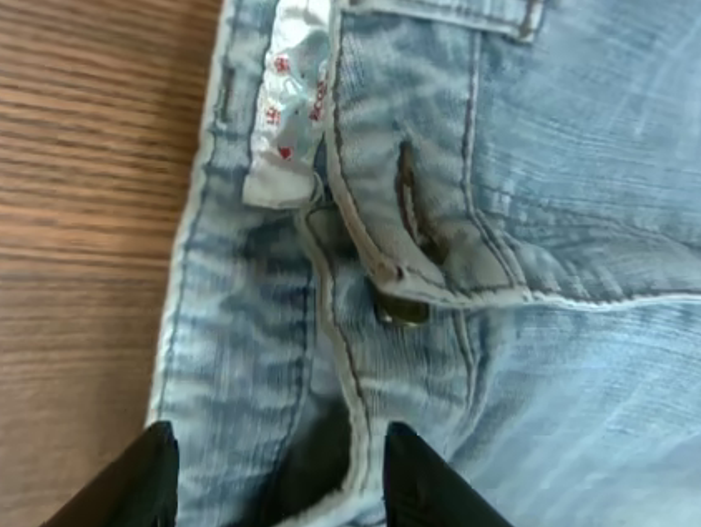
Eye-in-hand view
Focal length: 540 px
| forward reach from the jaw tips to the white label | 50 mm |
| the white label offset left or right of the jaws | 3 mm to the right |
